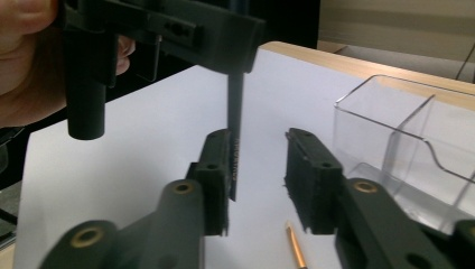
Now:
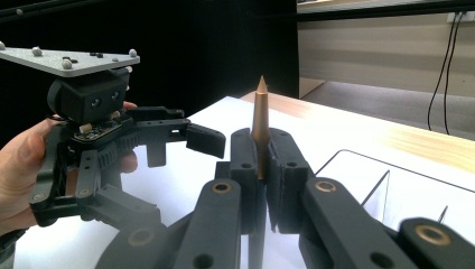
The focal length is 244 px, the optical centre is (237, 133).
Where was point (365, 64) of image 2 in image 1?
[392, 27]
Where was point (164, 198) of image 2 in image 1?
[173, 136]
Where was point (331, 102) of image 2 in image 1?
hidden
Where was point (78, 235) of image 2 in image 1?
[87, 166]
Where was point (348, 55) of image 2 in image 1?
[374, 16]
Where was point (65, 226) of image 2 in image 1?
[74, 158]
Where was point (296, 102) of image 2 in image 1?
[316, 53]
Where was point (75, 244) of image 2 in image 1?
[83, 173]
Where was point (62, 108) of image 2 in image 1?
moved
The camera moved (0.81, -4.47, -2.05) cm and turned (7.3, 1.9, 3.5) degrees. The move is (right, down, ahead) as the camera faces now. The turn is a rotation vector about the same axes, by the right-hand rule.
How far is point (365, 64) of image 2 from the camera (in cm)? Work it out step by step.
Match in image 1: (392, 27)
Lens distortion: small
Corrected for the turn = (392, 27) rotated by (-7.3, -1.9, -3.5) degrees = (369, 56)
Disparity in y = 56 - 64 = -8 px, too small to triangulate
Depth ~ 140.6 cm
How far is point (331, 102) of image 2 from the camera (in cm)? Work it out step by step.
Match in image 1: hidden, so can't triangulate
Depth ~ 188.4 cm
